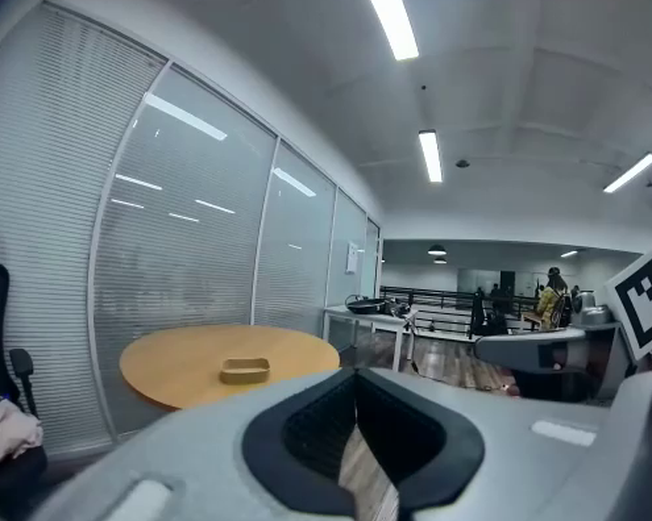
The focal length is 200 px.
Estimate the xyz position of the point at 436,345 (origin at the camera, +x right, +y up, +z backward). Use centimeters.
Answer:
(208.3, -163.1, -322.1)

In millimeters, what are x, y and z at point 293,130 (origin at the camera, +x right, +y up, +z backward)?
(-374, 1362, -1915)

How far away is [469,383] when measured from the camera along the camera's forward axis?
169.4cm

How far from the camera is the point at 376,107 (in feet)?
8.197

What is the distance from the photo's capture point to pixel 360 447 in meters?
1.018

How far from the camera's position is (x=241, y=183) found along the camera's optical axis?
148.6cm

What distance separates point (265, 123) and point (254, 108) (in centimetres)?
15.8

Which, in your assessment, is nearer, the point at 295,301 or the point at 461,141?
the point at 295,301

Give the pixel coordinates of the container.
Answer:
(245, 369)

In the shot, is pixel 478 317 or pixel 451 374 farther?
pixel 478 317

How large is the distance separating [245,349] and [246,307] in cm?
69.6

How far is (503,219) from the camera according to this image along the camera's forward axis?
3.276 meters

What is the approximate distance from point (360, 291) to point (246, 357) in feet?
9.316

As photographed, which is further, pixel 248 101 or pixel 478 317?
pixel 478 317

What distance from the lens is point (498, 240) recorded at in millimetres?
3297

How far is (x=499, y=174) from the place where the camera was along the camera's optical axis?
130.87 inches

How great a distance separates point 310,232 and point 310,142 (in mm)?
1059

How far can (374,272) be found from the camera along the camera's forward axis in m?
4.263

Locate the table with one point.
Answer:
[175, 366]
